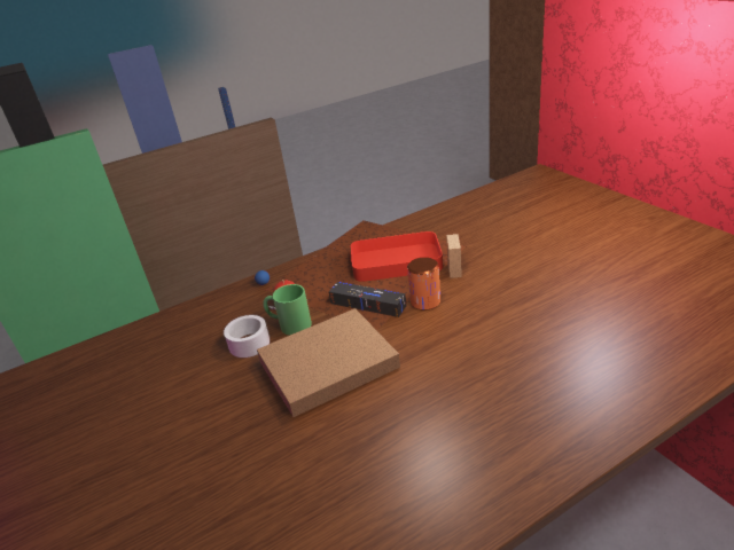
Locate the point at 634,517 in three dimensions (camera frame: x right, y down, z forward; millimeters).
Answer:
(862, 780, 1832)

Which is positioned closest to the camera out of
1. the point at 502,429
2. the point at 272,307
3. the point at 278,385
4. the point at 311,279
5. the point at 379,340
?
the point at 502,429

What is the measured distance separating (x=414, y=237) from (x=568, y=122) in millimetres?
677

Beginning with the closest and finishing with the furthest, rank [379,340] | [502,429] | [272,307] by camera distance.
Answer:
[502,429] < [379,340] < [272,307]

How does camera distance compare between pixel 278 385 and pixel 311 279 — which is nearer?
pixel 278 385

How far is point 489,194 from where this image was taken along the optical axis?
1857 mm

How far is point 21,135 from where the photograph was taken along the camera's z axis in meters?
2.073

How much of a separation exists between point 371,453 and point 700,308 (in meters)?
0.804

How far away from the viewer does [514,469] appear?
3.179 ft

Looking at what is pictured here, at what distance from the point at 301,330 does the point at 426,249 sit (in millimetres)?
461

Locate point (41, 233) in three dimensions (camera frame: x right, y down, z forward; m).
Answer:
(-1.277, -0.164, 2.237)

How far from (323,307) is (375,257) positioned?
0.253 metres

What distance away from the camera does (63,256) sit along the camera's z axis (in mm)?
2315

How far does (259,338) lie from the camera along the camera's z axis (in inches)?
50.98

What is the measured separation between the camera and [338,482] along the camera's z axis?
0.987 meters

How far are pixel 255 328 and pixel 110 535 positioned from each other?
539 millimetres

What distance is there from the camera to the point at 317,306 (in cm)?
143.8

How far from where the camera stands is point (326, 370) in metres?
1.174

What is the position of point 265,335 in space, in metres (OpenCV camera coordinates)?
(-0.234, 0.139, 1.313)

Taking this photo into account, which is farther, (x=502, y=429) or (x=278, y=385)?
(x=278, y=385)

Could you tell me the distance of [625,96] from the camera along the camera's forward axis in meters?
1.619

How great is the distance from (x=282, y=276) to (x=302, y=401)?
0.529 m

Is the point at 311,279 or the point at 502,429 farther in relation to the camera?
the point at 311,279
